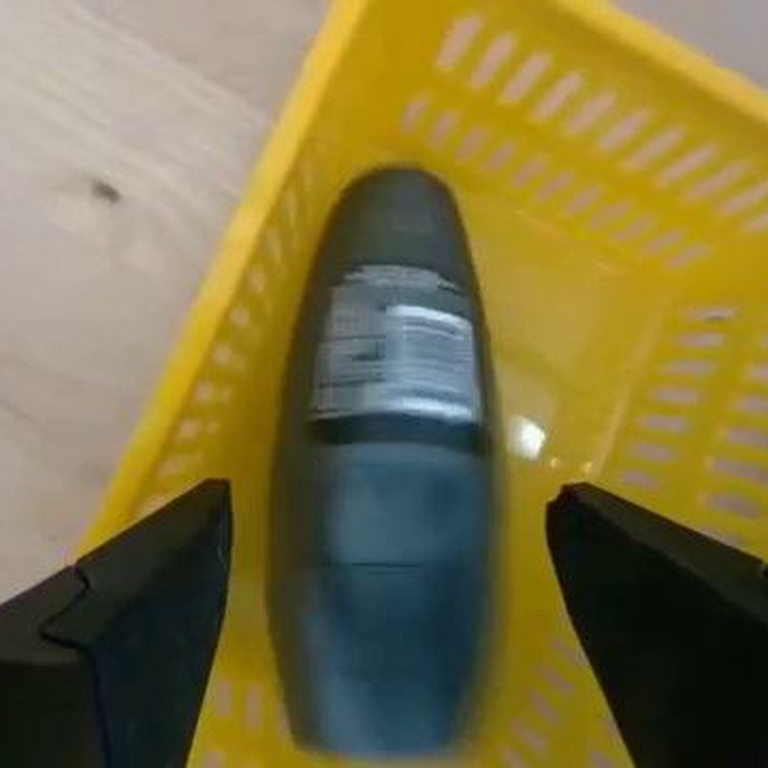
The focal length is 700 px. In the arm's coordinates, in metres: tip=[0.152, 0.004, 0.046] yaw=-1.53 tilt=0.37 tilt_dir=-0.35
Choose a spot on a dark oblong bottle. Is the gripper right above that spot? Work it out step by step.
Dark oblong bottle: at (387, 429)
Spot straight below the gripper: (368, 492)
Error right in the picture ~ 0.003 m
Error up in the picture ~ 0.011 m
Picture right, in the arm's axes = (cos(yaw), sin(yaw)) = (cos(-1.53), sin(-1.53)) = (0.041, -0.999)
Picture up, in the arm's axes = (-sin(yaw), cos(yaw)) = (0.999, 0.041)
Move = error right * picture right + error up * picture up = 0.003 * (0.041, -0.999) + 0.011 * (0.999, 0.041) = (0.011, -0.003) m
Target = tip + move = (0.152, 0.004) + (0.011, -0.003) = (0.163, 0.001) m
Length of the move = sqrt(0.011**2 + (-0.003)**2) = 0.011 m
Lined up (within 0.02 m)? 0.011 < 0.02, so yes
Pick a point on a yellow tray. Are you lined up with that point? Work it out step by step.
Yellow tray: at (638, 321)
Spot straight below the gripper: (368, 492)
Error right in the picture ~ 0.075 m
Error up in the picture ~ 0.034 m
Picture right, in the arm's axes = (cos(yaw), sin(yaw)) = (cos(-1.53), sin(-1.53)) = (0.041, -0.999)
Picture up, in the arm's axes = (-sin(yaw), cos(yaw)) = (0.999, 0.041)
Move = error right * picture right + error up * picture up = 0.075 * (0.041, -0.999) + 0.034 * (0.999, 0.041) = (0.037, -0.074) m
Target = tip + move = (0.152, 0.004) + (0.037, -0.074) = (0.189, -0.070) m
Length of the move = sqrt(0.037**2 + (-0.074)**2) = 0.083 m
Lined up (within 0.02 m)? 0.083 >= 0.02, so no
